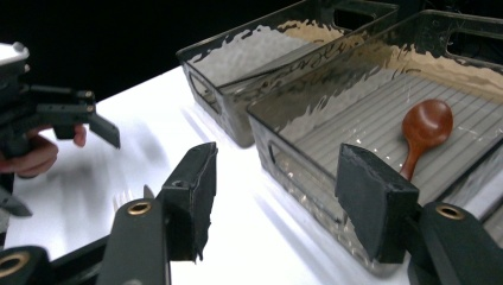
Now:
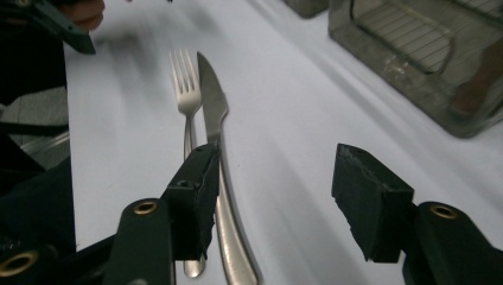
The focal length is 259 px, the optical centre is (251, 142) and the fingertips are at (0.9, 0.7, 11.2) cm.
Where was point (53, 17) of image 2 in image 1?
out of view
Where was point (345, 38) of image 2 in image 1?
[273, 172]
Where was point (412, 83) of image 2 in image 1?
[330, 224]
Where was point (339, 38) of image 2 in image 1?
[270, 170]
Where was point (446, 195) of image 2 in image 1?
out of view
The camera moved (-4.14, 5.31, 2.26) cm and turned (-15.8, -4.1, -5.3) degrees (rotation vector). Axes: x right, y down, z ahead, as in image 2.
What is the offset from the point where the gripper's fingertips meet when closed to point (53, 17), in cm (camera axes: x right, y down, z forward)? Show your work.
Match in image 1: out of view, so can't triangulate
Estimated depth ~ 19.1 cm
Right of the camera = (x - centre x) * depth / focal length = (53 - 251) * 19.1 / 259 = -14.6 cm
Down from the camera = (y - centre y) * depth / focal length = (17 - 142) * 19.1 / 259 = -9.2 cm
Offset = (right, down, depth) - fingertips = (-14.6, -9.2, 19.1) - (0.9, 0.7, 11.2) = (-15.5, -9.9, 7.9) cm
Would closing now pinch that exact spot? no
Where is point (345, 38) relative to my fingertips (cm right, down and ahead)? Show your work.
Match in image 1: (273, 172)
Lens distortion: small
Without the rotation = (273, 172) rotated by (15.8, 4.1, 5.3) degrees = (293, 103)
Disparity in y = 103 - 38 = 65 px
Pixels from centre = 103 - 142 = -39 px
Depth = (focal length * move down - pixels from centre * move ahead) / disparity = (259 * 5.31 - (-39) * 2.26) / 65 = (1375.29 - (-88.14)) / 65 = 1463.43 / 65 = 22.5 cm
Right of the camera = (x - centre x) * depth / focal length = (345 - 251) * 22.5 / 259 = 8.2 cm
Down from the camera = (y - centre y) * depth / focal length = (38 - 142) * 22.5 / 259 = -9.0 cm
Offset = (right, down, depth) - fingertips = (8.2, -9.0, 22.5) - (0.9, 0.7, 11.2) = (7.3, -9.7, 11.3) cm
Would closing now pinch that exact spot? no
